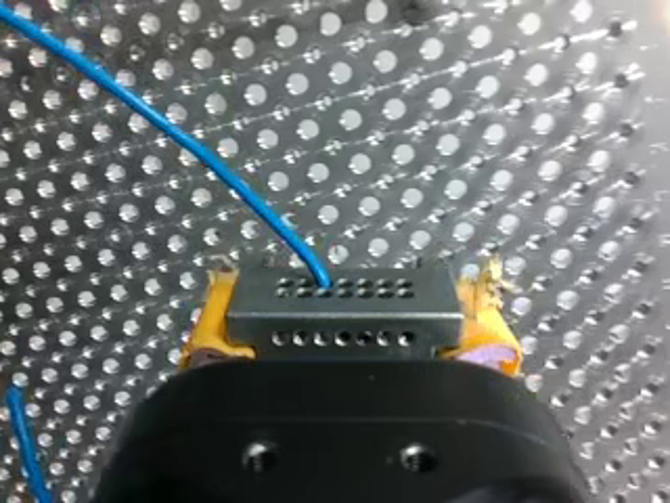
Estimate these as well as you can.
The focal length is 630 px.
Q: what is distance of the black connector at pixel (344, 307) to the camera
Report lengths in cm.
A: Roughly 11.7 cm.
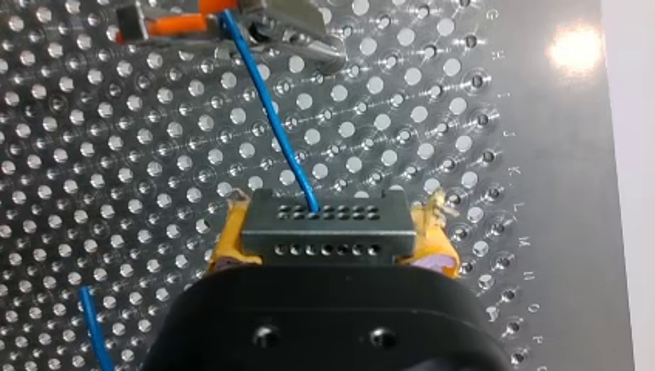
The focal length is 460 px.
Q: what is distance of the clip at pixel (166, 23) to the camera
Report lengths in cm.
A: Roughly 9.5 cm.
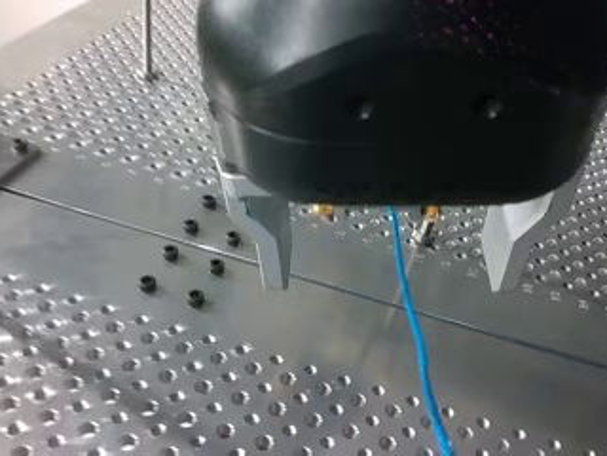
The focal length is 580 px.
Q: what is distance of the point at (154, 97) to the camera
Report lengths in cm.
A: Roughly 52.7 cm.
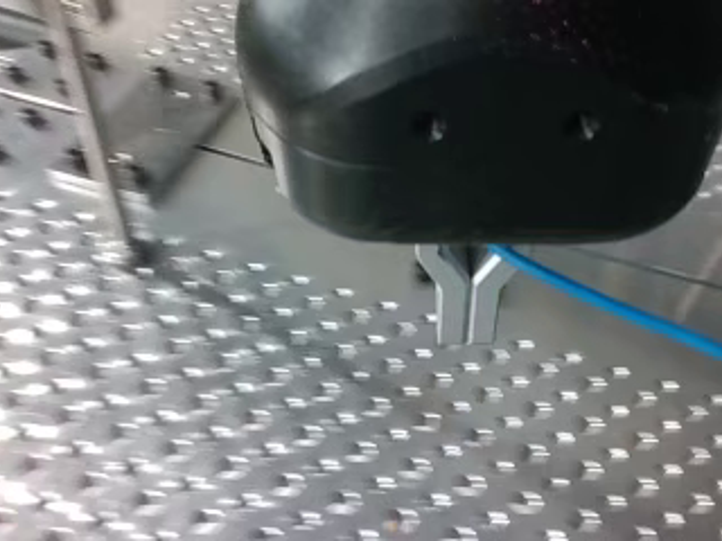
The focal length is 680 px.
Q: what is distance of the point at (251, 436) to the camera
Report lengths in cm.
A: Roughly 24.9 cm.
